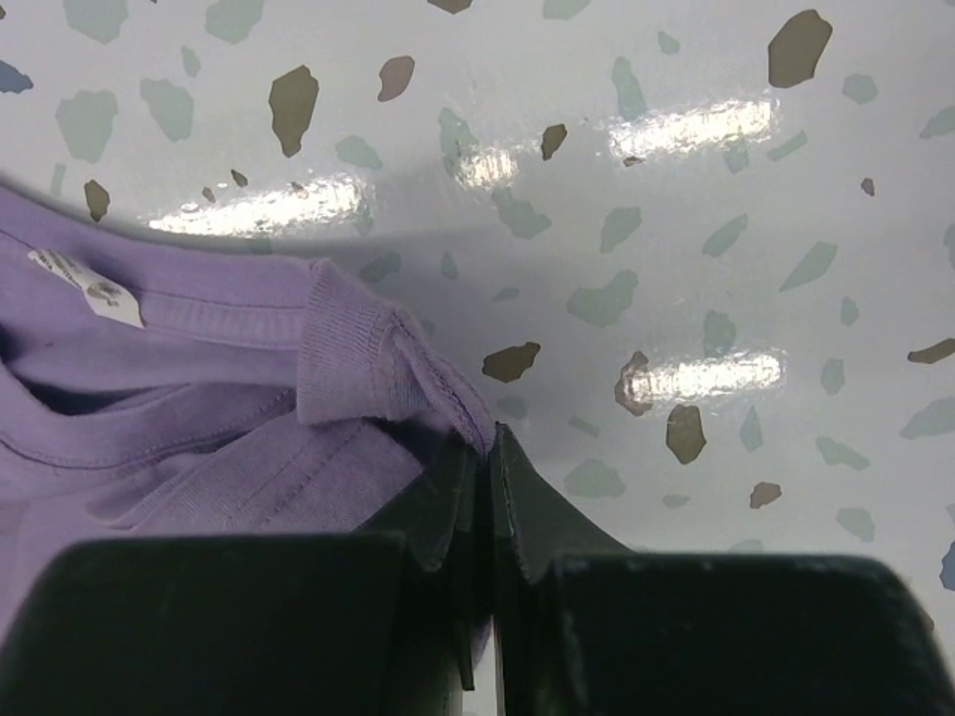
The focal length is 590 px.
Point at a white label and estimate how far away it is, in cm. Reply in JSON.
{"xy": [111, 302], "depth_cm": 18.4}
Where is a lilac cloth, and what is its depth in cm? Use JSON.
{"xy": [220, 418], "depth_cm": 18.8}
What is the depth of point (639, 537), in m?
0.202
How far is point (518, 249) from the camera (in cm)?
17.7
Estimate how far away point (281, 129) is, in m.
0.174
